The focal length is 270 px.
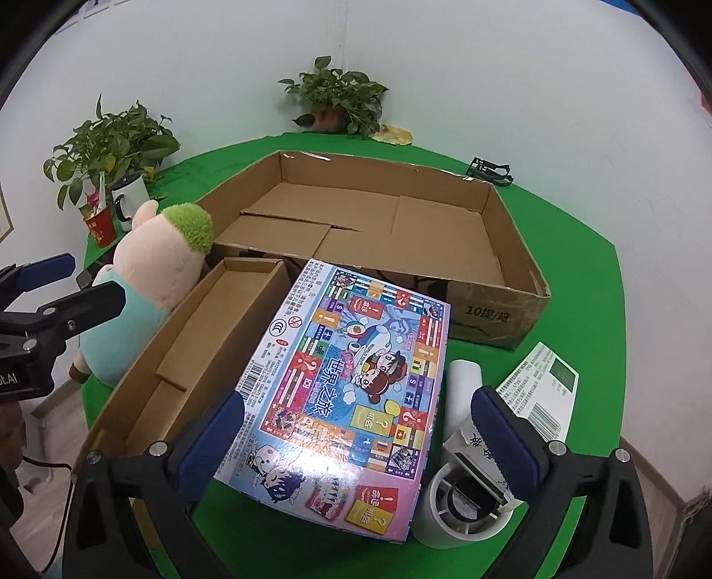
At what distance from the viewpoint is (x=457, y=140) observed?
0.964 meters

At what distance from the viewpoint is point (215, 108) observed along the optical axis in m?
0.809

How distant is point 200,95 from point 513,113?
1229 millimetres

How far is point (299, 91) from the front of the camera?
0.971m

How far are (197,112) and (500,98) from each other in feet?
3.939

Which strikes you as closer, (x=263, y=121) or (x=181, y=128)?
(x=181, y=128)

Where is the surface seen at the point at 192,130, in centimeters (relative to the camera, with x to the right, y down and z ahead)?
(-67.3, -72.2, 80.3)

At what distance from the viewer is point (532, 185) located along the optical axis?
0.838 metres

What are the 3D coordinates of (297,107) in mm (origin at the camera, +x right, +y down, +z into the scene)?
(-282, -941, 1028)

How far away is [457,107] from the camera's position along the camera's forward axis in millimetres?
869

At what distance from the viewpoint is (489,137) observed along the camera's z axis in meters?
0.864

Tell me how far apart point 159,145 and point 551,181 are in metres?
1.371

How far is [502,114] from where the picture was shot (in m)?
0.766

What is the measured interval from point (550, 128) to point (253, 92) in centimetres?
120.2

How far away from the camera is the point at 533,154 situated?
30.23 inches

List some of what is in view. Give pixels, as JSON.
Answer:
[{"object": "white lint roller", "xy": [463, 490]}, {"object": "game box", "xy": [351, 382]}, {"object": "large empty cardboard box", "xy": [382, 218]}, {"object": "white-green carton", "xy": [542, 392]}, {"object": "pig", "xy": [142, 285]}]
